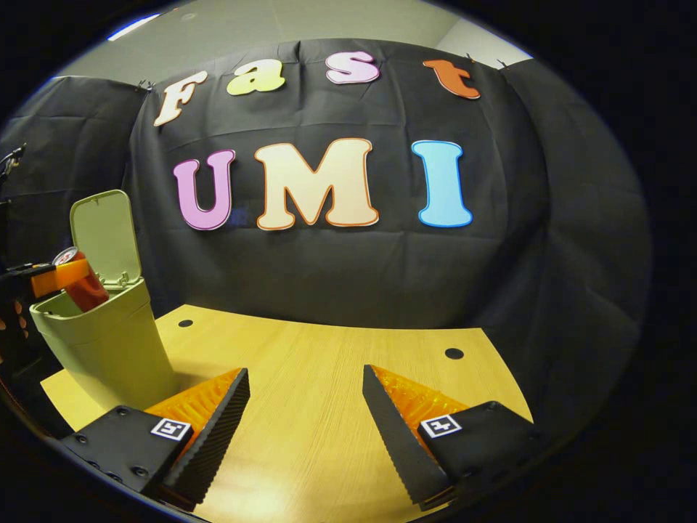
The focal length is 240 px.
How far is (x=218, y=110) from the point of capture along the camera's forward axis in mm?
587

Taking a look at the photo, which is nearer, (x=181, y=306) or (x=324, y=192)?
(x=324, y=192)

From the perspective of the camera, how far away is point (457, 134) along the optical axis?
57.8 centimetres

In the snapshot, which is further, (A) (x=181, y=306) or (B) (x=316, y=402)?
(A) (x=181, y=306)

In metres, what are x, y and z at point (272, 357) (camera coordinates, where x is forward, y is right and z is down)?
(0.494, -0.170, 0.253)

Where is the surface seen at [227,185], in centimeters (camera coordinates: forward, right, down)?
(63.4, -35.5, -27.7)

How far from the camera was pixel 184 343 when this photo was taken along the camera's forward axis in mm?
493

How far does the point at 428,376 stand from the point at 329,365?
0.740 feet

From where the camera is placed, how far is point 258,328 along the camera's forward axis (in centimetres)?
62.5

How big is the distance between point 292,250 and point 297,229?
70 mm

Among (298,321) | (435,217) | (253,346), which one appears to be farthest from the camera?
(298,321)

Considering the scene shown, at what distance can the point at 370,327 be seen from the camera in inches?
27.57

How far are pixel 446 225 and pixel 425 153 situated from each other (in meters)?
0.23

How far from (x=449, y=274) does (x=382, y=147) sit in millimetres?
439

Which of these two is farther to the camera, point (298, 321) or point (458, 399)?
point (298, 321)

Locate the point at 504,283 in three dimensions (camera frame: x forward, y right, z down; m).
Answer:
(0.659, 0.520, 0.063)

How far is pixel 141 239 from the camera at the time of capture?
0.68m

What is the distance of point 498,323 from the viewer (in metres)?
0.69

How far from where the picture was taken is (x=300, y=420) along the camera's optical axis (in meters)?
0.31

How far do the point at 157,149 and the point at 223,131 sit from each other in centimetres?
31.8

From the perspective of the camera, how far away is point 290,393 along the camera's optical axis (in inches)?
15.02

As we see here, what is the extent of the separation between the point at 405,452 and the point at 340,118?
771 millimetres

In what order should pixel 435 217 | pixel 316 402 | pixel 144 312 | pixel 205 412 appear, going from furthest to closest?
1. pixel 435 217
2. pixel 316 402
3. pixel 144 312
4. pixel 205 412
